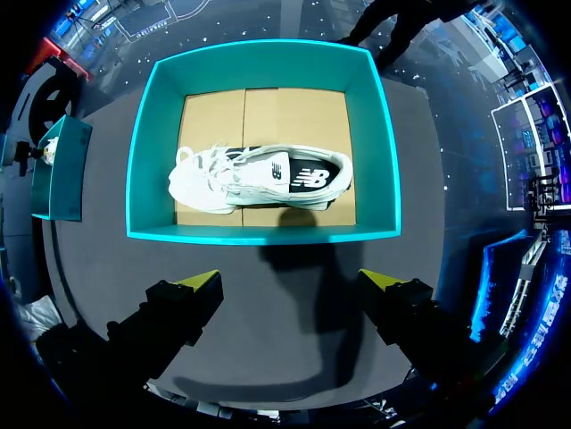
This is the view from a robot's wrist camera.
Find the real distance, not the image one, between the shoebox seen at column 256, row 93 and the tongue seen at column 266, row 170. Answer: Approximately 21.5 cm.
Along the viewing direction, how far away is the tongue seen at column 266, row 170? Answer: It's about 24.0 cm away.
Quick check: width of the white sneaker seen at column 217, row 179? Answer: Something like 7.5 cm.
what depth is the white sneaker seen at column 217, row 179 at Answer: The camera is 23.8 cm from the white sneaker seen at column 217, row 179.
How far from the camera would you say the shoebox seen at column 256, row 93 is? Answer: 33.9 cm.
